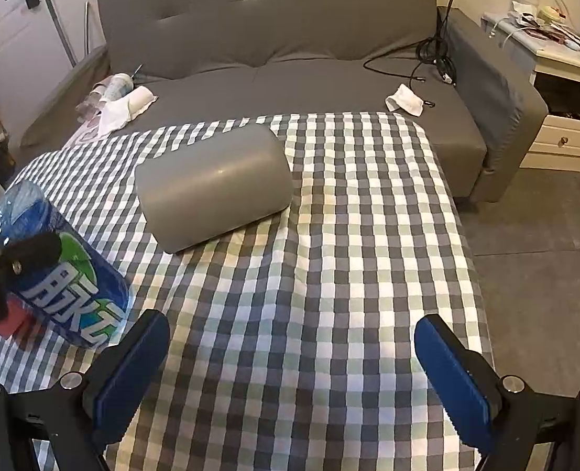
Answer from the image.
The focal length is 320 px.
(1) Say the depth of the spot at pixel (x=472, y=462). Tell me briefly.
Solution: The distance between the lens and the spot at pixel (x=472, y=462) is 124mm.
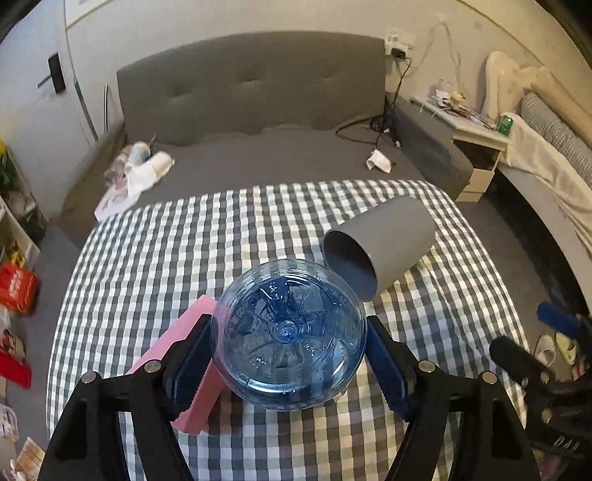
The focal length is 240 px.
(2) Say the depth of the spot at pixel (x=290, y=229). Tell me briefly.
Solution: The distance between the lens and the spot at pixel (x=290, y=229) is 273mm.
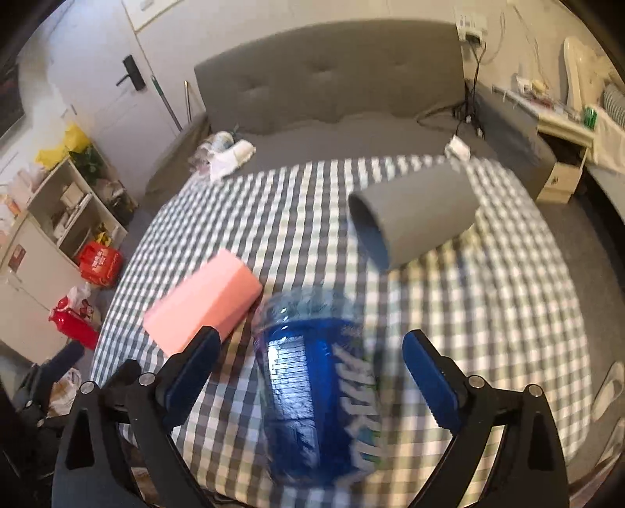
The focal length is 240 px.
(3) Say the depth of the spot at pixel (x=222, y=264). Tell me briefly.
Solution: The distance between the lens and the spot at pixel (x=222, y=264) is 184mm.
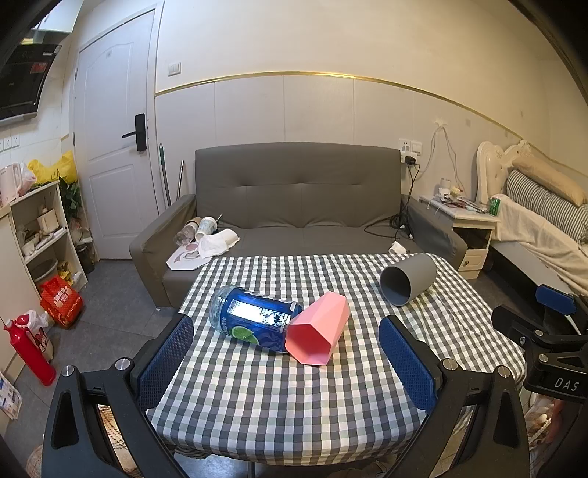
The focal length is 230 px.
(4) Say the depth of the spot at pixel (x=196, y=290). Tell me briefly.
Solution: The distance between the lens and the spot at pixel (x=196, y=290) is 395mm.
